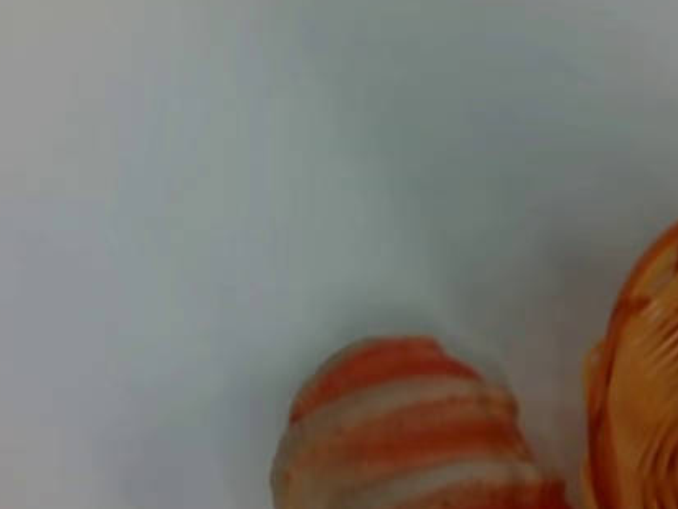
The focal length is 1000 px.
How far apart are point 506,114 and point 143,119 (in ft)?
0.339

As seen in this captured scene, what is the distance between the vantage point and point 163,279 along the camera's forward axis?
250 millimetres

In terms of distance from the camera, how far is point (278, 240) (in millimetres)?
261

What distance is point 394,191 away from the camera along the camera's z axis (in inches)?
10.78

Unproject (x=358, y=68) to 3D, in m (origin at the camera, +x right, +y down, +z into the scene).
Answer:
(0.006, -0.054, 0.291)

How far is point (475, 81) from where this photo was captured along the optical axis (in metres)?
0.296

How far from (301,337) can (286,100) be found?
0.236 feet

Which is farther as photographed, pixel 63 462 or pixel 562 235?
pixel 562 235

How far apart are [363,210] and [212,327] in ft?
0.176

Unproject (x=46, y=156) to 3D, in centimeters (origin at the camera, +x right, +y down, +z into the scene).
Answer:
(-7.6, -2.5, 26.0)

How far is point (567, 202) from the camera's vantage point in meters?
0.282

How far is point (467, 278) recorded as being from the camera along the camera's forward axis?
26.5 centimetres

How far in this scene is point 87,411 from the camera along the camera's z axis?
23.1 cm

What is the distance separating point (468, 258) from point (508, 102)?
5.4 cm

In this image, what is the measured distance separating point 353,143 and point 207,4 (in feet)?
0.199

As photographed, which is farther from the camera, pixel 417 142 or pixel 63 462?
pixel 417 142

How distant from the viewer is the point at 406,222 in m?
0.270

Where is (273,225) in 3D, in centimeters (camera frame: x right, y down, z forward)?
(-1.7, -0.8, 26.2)

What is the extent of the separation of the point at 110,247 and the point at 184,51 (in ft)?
0.214

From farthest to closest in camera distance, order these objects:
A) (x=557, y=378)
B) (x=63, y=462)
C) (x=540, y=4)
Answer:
1. (x=540, y=4)
2. (x=557, y=378)
3. (x=63, y=462)

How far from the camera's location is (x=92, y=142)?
0.265 metres

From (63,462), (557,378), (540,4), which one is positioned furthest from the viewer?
(540,4)
